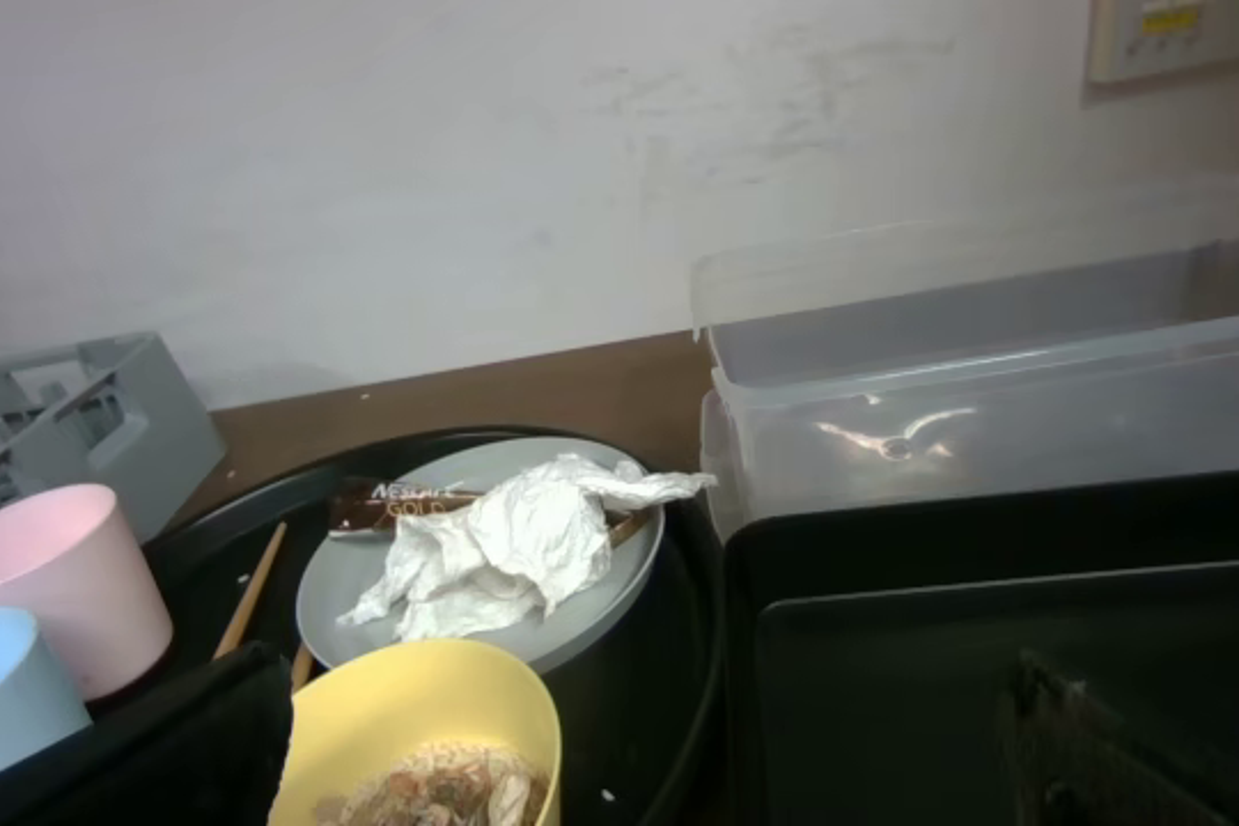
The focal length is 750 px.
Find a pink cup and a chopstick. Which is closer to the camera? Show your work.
Pink cup: pixel (63, 574), depth ~ 31.6 cm
Chopstick: pixel (246, 599), depth ~ 39.4 cm
Compare the depths: 31.6 < 39.4
Closer: pink cup
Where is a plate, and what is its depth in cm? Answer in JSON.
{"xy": [551, 639], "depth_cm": 33.1}
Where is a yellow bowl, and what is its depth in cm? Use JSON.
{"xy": [441, 689], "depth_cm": 28.1}
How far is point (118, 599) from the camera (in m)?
0.34
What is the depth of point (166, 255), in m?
0.59
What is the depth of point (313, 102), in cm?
53.8
